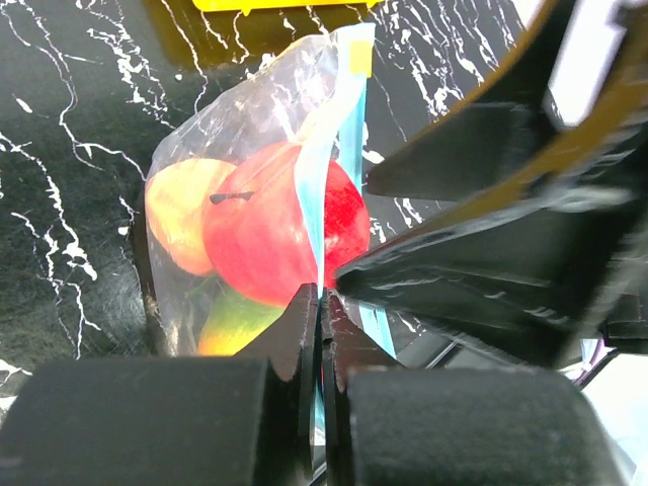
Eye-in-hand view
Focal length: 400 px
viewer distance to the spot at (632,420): 55.3 cm
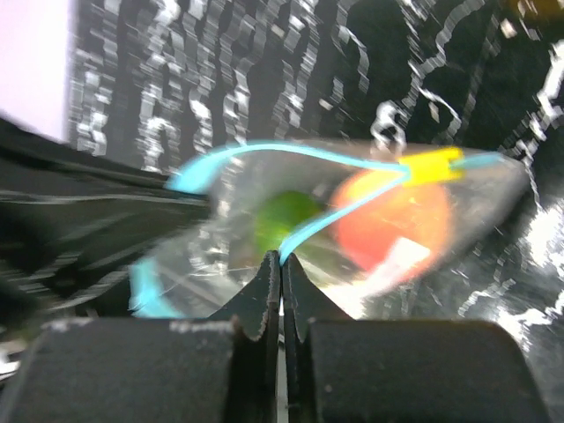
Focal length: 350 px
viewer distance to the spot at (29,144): 13.2 cm
